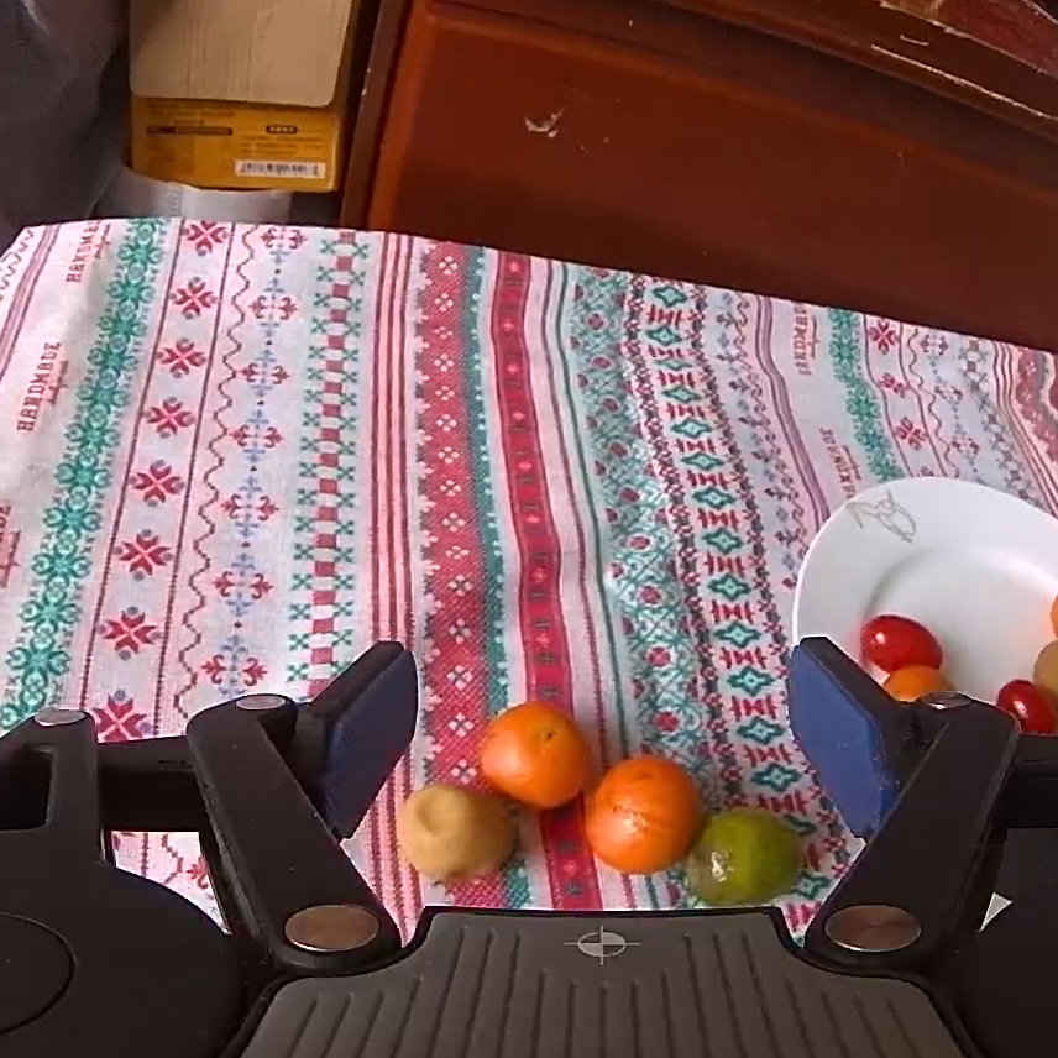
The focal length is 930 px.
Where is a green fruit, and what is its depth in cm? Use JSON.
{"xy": [743, 858], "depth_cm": 22.1}
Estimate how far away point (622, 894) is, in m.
0.23
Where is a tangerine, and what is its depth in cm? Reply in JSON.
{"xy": [538, 763], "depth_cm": 22.9}
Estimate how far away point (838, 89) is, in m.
0.36
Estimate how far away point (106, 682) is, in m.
0.22
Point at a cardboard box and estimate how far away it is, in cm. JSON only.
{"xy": [242, 48], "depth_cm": 43.1}
